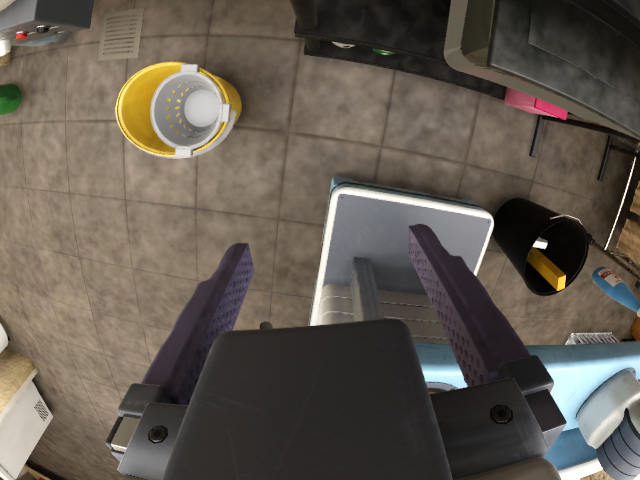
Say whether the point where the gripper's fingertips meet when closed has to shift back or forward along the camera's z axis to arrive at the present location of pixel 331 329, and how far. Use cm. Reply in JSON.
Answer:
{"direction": "back", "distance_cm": 12.0}

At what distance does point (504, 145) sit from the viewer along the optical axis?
1102 millimetres

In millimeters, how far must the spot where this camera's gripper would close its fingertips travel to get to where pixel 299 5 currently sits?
462

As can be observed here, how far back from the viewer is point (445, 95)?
3.412ft

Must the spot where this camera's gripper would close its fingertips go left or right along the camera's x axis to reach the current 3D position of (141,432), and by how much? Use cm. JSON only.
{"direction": "left", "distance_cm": 4.2}

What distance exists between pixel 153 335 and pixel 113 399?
88.0 centimetres

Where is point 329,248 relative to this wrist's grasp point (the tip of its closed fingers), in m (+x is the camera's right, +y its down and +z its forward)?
(0.025, 0.022, 0.878)

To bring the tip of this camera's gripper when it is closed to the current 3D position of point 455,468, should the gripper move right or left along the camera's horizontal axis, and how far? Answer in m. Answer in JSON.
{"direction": "right", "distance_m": 0.017}

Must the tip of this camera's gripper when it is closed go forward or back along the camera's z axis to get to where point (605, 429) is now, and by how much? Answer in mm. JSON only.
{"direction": "forward", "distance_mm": 134}

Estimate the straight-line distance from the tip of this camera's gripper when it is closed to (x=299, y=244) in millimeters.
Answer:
1122

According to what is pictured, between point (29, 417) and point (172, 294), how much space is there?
2.065 meters

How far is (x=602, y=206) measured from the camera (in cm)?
118.1

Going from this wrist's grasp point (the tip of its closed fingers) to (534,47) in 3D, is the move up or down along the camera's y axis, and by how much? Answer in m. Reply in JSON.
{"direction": "up", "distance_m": 0.281}

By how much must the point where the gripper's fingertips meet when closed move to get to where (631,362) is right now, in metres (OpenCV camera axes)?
(0.481, 0.187, 0.161)

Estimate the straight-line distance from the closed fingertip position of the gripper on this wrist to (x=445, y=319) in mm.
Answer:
76

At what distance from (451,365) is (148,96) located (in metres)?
1.139

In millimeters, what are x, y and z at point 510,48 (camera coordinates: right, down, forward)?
(266, -267, 356)

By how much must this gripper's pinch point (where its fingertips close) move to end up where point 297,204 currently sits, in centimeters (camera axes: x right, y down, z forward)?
(-8.8, -13.6, 105.2)

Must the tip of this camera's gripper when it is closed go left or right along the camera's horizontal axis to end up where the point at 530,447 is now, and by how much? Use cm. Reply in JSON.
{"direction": "right", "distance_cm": 3.2}

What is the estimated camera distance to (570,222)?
0.950 m
